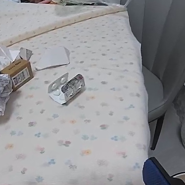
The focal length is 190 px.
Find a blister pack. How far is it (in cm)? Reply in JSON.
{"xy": [67, 88], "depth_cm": 24.4}
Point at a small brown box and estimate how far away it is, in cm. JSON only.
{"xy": [18, 73], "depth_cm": 28.5}
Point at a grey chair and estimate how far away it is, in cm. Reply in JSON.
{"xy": [169, 24], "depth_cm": 64.4}
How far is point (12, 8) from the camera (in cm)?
58.5
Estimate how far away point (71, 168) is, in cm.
18.7
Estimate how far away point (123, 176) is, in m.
0.17
